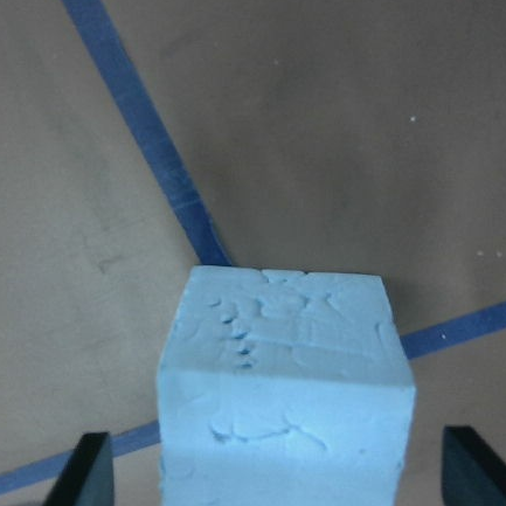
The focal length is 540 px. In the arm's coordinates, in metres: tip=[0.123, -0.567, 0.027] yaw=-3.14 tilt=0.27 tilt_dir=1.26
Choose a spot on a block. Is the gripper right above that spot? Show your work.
Block: pixel (284, 380)
Going straight down, the gripper lands at: (275, 444)
Error right in the image ≈ 0.002 m
Error up in the image ≈ 0.039 m
Image right, in the arm's axes = (cos(yaw), sin(yaw)) = (cos(-3.14), sin(-3.14)) = (-1.000, -0.002)
Image up, in the arm's axes = (-sin(yaw), cos(yaw)) = (0.002, -1.000)
Move = error right * image right + error up * image up = 0.002 * (-1.000, -0.002) + 0.039 * (0.002, -1.000) = (-0.002, -0.039) m
Target = tip + move = (0.123, -0.567) + (-0.002, -0.039) = (0.121, -0.606) m
Distance to move = sqrt((-0.002)^2 + (-0.039)^2) = 0.039 m
Lined up (within 0.02 m)? 0.039 >= 0.02, so no
